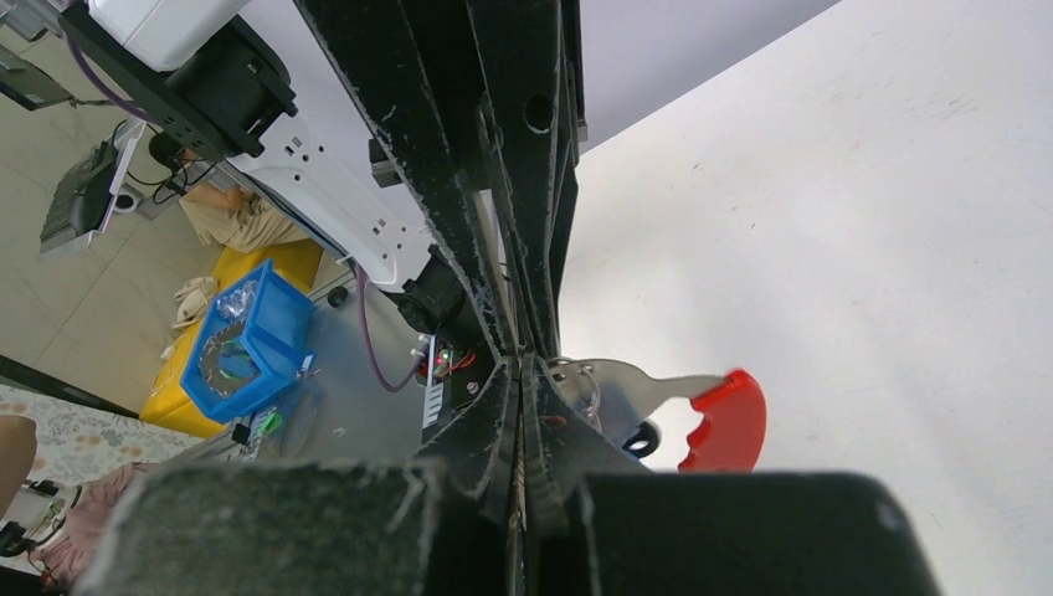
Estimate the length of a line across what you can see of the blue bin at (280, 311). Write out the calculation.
Actual span ≈ 24.3 cm
Edges: (192, 400), (302, 294)
Span in the image = √((302 - 192)² + (400 - 294)²) = 153 px
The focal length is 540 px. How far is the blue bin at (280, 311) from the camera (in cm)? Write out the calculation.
Depth = focal length · actual span / span in the image = 540 · 24.3 / 153 = 85.8 cm
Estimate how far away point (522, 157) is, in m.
0.141
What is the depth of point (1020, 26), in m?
0.498
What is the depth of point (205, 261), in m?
2.955
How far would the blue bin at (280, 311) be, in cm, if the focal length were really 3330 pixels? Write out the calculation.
Depth = focal length · actual span / span in the image = 3330 · 24.3 / 153 = 528.9 cm
